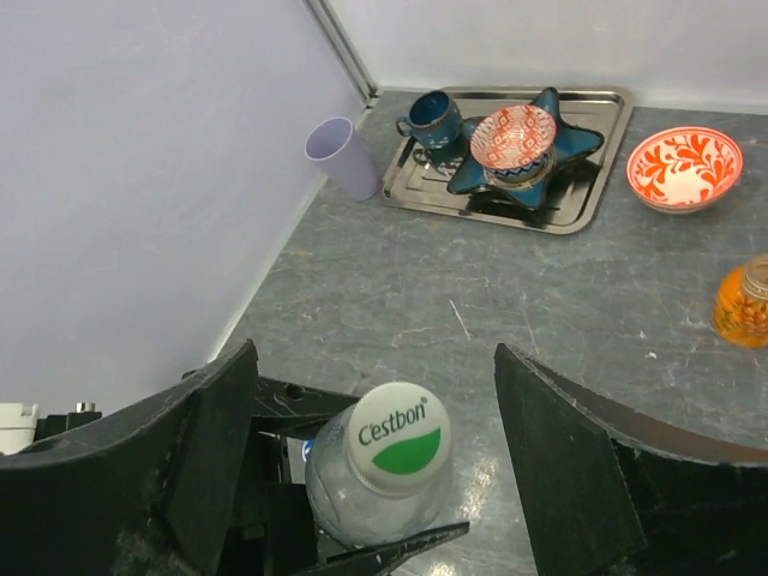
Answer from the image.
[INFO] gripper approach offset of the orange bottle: 18 centimeters.
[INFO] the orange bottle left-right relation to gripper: Right.
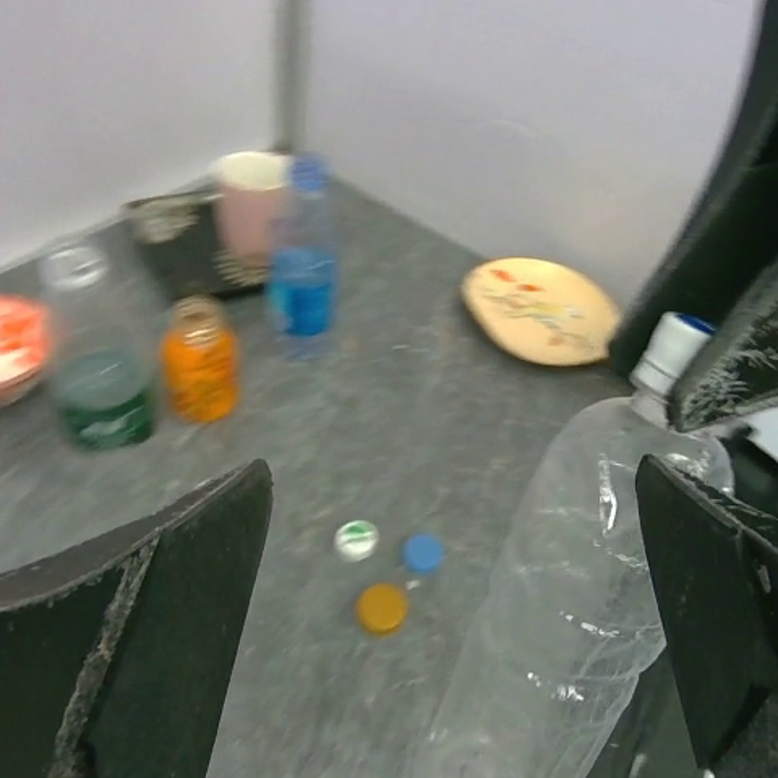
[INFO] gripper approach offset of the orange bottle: 29 centimeters.
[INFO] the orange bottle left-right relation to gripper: Left.
